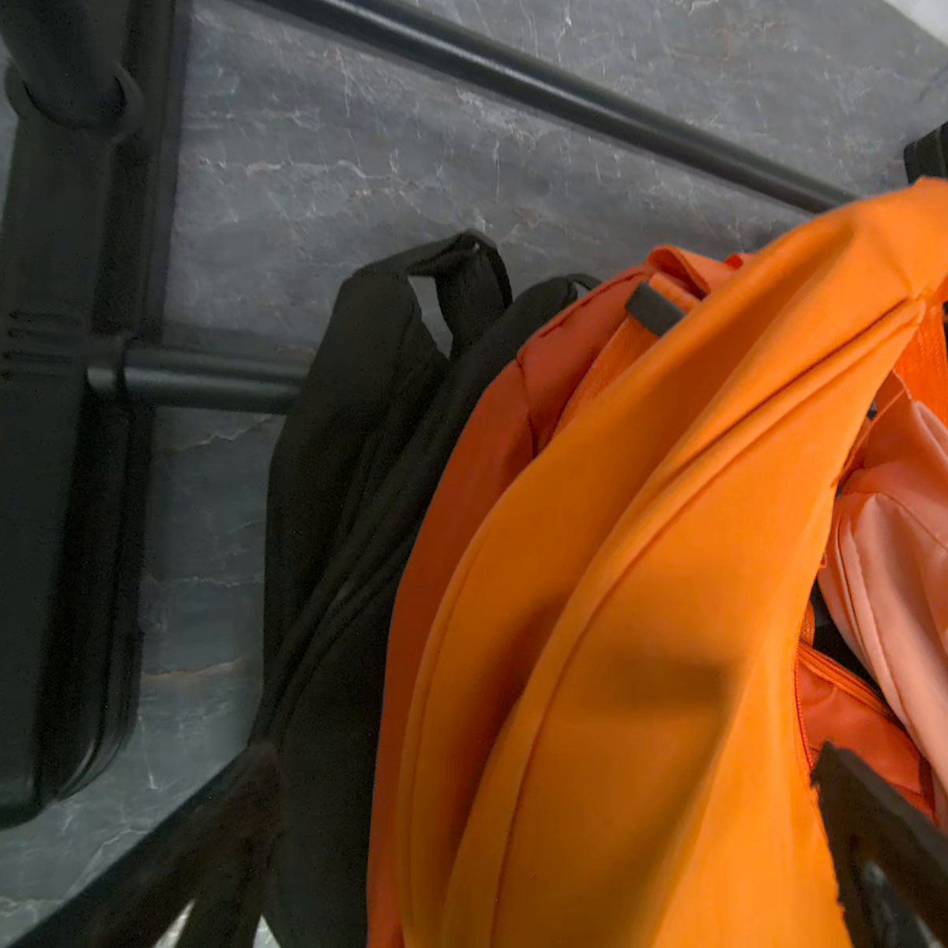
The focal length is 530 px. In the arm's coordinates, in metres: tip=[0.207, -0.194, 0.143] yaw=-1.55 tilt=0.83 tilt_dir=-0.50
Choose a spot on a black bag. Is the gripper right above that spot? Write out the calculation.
Black bag: pixel (351, 459)
Spot straight below the gripper: (392, 678)
Gap right in the picture ≈ -0.027 m
Gap up in the picture ≈ 0.069 m
Picture right, in the arm's axes = (cos(yaw), sin(yaw)) = (cos(-1.55), sin(-1.55)) = (0.021, -1.000)
Picture up, in the arm's axes = (-sin(yaw), cos(yaw)) = (1.000, 0.021)
Move = gap right × picture right + gap up × picture up = -0.027 × (0.021, -1.000) + 0.069 × (1.000, 0.021) = (0.068, 0.028) m
Goal = tip + move = (0.207, -0.194) + (0.068, 0.028) = (0.275, -0.166) m
Length of the move = √(0.068² + 0.028²) = 0.074 m
Lined up (within 0.02 m)? 0.074 ≥ 0.02, so no
